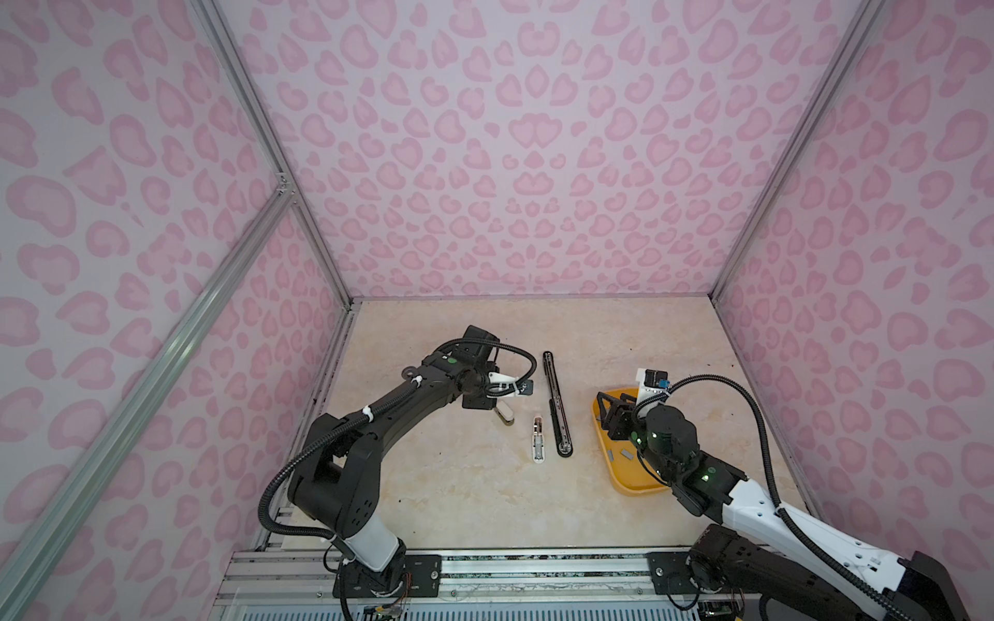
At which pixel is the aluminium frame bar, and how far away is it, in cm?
(280, 195), 91.1 cm
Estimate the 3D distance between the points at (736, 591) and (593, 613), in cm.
27.5
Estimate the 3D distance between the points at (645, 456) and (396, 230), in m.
0.85
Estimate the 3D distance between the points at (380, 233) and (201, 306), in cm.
50.4
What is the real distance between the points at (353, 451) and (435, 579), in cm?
44.5
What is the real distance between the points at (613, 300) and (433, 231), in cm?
59.4
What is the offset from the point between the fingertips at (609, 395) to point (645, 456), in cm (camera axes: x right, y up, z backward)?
2.5, -8.0, 14.2
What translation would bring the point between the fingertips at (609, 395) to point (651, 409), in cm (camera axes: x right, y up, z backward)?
2.2, 0.7, 17.9
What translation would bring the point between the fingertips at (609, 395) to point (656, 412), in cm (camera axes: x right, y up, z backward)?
2.7, 0.4, 18.5
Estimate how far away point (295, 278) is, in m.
1.01
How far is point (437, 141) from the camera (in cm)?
90.7
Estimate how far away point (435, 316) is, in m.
1.21
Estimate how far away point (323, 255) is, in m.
1.11
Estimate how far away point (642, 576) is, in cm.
75.8
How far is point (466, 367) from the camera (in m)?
0.65
